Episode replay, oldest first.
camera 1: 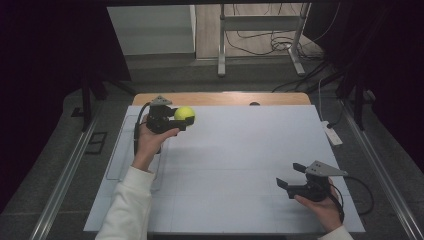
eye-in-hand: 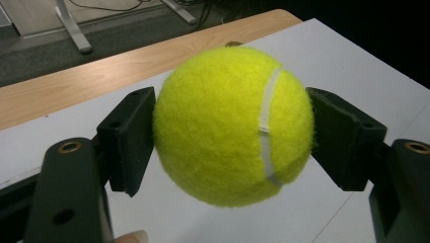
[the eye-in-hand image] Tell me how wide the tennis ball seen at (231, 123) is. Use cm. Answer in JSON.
{"estimate_cm": 6.8}
